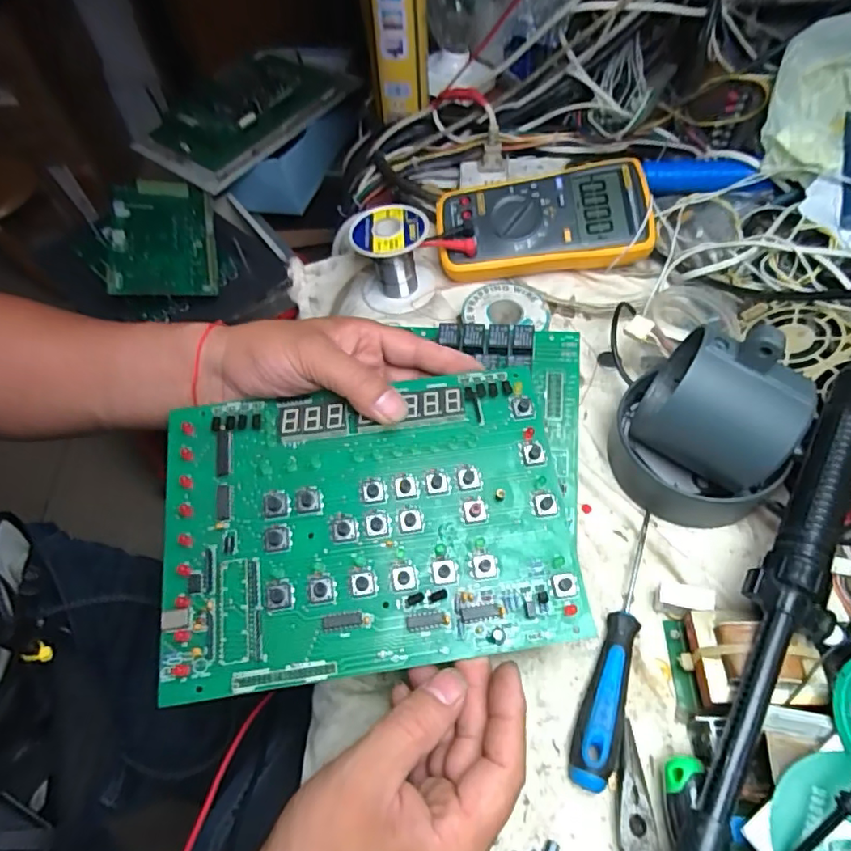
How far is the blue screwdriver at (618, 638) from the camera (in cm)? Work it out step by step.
Edges: (645, 512), (597, 793)
True size across the line of sight ~ 16.4 cm
Size in pixels = sqrt((645 - 597)**2 + (793 - 512)**2) = 285 px
Focal length ~ 560 px
Distance = focal length * true size / size in pixels = 560 * 16.4 / 285 = 32.2 cm
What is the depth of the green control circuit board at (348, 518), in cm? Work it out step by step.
Edges: (163, 551), (577, 485)
True size across the line of sight ~ 22.9 cm
Size in pixels = sqrt((577 - 163)**2 + (551 - 485)**2) = 419 px
Distance = focal length * true size / size in pixels = 560 * 22.9 / 419 = 30.6 cm
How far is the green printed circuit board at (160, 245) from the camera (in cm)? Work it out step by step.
Edges: (160, 181), (160, 296)
True size across the line of sight ~ 14.4 cm
Size in pixels = 296 - 181 = 115 px
Distance = focal length * true size / size in pixels = 560 * 14.4 / 115 = 70.1 cm
